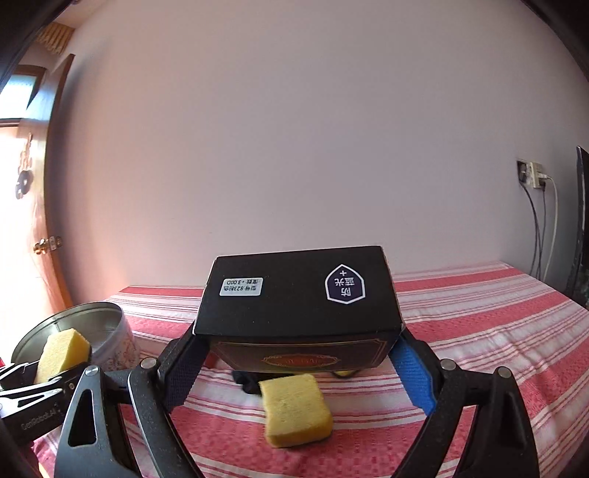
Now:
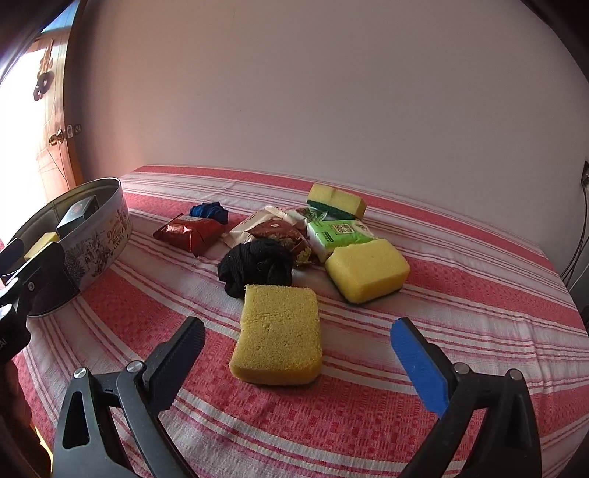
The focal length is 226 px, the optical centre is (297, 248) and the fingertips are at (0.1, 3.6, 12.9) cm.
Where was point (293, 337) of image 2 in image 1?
[305, 406]
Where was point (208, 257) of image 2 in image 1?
[219, 368]
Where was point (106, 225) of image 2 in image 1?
[121, 347]
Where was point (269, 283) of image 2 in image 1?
[276, 377]
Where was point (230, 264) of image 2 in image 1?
[241, 370]
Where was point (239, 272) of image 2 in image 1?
[251, 373]
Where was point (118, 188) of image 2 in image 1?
[123, 314]
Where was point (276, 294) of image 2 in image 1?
[283, 383]
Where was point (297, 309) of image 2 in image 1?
[302, 389]
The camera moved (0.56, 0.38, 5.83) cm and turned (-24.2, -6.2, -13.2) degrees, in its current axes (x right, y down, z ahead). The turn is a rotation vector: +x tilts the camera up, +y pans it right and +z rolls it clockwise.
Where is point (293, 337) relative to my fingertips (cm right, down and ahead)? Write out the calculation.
In image 1: (305, 406)
Lens distortion: too large to triangulate
Depth ≈ 12.0 cm
Right of the camera ≈ -0.2 cm
Down from the camera ≈ 5.0 cm
From the fingertips = (right, down, depth) - fingertips = (-0.2, 5.0, 12.0) - (0.1, 3.6, 12.9) = (-0.3, 1.4, -0.9) cm
Between the fingers? maybe
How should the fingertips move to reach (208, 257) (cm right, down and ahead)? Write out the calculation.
In image 1: (219, 368)
Lens distortion: too large to triangulate
Depth ≈ 21.4 cm
Right of the camera ≈ -8.9 cm
Down from the camera ≈ 0.9 cm
From the fingertips = (right, down, depth) - fingertips = (-8.9, 0.9, 21.4) - (0.1, 3.6, 12.9) = (-9.0, -2.7, 8.5) cm
Between the fingers? no
